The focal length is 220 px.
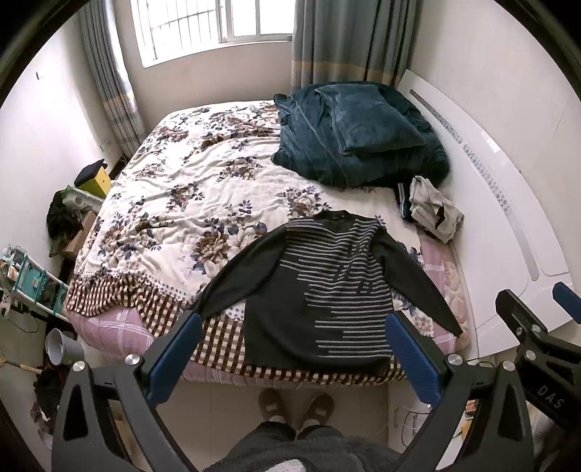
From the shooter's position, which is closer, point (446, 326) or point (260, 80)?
point (446, 326)

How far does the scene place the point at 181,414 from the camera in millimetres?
801

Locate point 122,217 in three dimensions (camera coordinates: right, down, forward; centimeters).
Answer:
(-84.2, -12.6, 85.4)

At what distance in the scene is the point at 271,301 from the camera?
682mm

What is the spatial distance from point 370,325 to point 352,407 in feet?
1.890

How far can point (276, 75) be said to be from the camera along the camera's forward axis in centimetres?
144.3

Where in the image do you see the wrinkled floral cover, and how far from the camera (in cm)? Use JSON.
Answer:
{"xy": [189, 189], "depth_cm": 93.9}

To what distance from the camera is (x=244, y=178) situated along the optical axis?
0.984 m

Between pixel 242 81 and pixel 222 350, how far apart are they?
1.902m

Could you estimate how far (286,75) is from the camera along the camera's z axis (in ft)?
4.733

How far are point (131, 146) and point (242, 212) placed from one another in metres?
2.025

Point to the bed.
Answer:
(109,327)

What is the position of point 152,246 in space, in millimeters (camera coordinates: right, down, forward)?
(-569, 15, 774)

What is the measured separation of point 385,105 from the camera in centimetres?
90.2

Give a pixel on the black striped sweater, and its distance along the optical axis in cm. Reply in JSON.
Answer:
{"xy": [320, 298], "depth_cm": 68.2}

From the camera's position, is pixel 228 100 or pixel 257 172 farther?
pixel 228 100

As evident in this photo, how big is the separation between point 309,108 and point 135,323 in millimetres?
1306

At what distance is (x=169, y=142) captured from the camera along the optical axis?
3.868ft

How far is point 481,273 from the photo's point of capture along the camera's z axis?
65.1 centimetres

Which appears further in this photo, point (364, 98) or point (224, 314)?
point (364, 98)
